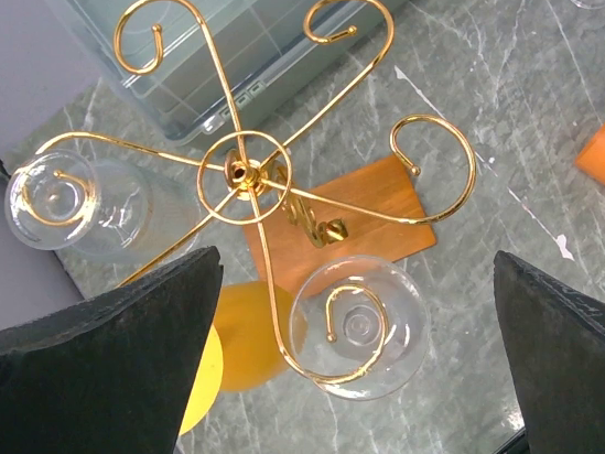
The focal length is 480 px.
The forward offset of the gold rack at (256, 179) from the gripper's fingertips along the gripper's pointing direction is 10.6 centimeters.
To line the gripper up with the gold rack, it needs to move 6.3 centimeters to the left.
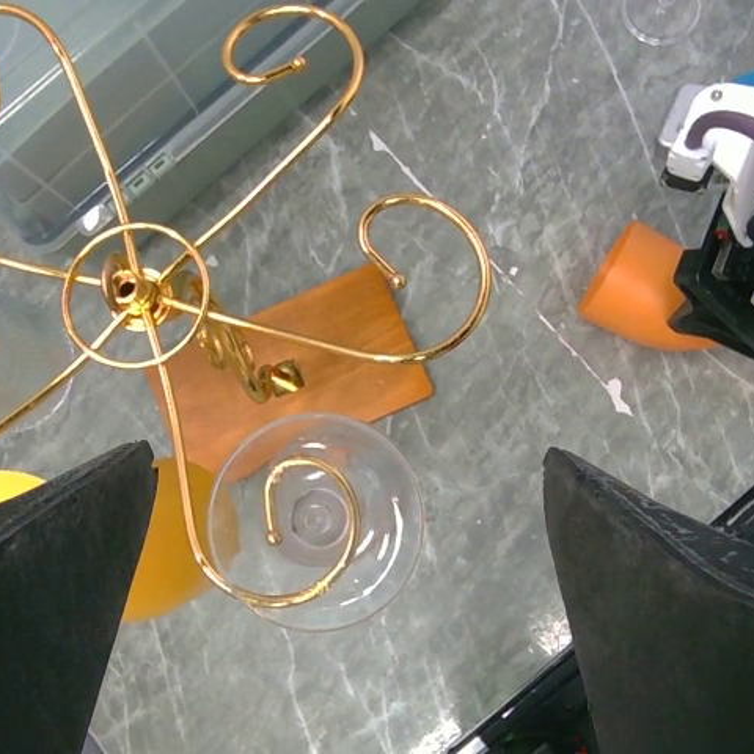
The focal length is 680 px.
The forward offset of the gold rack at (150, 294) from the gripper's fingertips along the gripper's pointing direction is 10.5 centimeters.
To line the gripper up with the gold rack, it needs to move 7.8 centimeters to the left.
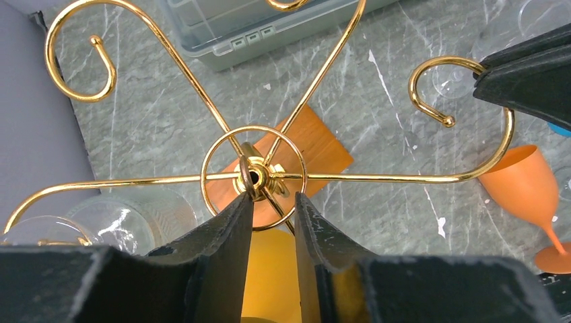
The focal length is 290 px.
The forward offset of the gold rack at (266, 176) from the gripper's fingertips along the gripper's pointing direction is 1.1 centimeters.
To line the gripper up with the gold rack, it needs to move 0.3 centimeters to the left.
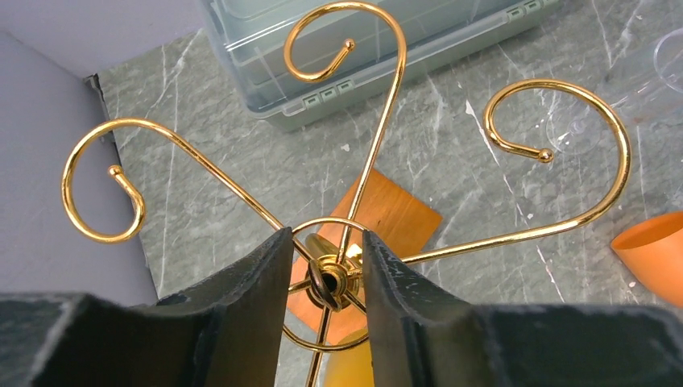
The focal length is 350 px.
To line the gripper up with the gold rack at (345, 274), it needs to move 0.8 centimeters to the right.
